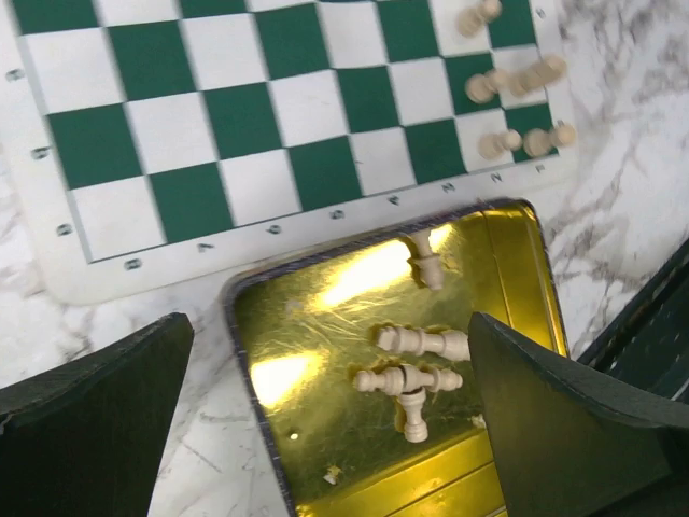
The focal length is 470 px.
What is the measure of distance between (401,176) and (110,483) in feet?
0.733

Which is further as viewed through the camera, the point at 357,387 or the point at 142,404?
the point at 357,387

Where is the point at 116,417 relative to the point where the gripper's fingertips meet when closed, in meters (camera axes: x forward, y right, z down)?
(-0.048, -0.044, 0.014)

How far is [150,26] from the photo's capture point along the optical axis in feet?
0.780

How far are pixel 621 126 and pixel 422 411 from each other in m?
0.250

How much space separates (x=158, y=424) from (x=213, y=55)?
19.7 centimetres

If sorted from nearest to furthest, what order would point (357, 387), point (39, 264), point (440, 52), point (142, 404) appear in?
1. point (142, 404)
2. point (39, 264)
3. point (357, 387)
4. point (440, 52)

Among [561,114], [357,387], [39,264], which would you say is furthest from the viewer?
[561,114]

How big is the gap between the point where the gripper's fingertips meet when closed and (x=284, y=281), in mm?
114

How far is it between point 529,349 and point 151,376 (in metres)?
0.093

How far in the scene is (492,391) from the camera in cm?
12.4

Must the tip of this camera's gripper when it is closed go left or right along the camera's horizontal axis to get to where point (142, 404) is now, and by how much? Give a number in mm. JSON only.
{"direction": "left", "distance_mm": 44}

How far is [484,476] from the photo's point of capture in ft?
0.992

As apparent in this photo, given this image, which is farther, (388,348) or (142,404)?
(388,348)

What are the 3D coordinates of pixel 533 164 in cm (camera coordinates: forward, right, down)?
(31.0, 12.7, -6.3)

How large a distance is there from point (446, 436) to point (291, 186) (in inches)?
7.19

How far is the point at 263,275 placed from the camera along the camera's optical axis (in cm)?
21.3

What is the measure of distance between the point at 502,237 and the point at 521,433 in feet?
0.640

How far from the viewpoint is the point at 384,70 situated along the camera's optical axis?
0.276 meters

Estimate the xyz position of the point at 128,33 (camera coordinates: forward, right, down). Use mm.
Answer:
(235, -108, -113)

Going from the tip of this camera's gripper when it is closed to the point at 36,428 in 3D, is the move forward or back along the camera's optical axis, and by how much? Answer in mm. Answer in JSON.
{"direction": "back", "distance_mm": 74}

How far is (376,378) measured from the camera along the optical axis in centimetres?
26.4

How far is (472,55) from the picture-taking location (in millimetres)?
294

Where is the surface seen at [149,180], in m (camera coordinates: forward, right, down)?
(0.240, -0.100, -0.040)

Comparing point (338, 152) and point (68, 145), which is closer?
point (68, 145)

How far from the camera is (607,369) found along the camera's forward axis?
0.341 m

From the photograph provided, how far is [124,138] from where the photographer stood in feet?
0.773
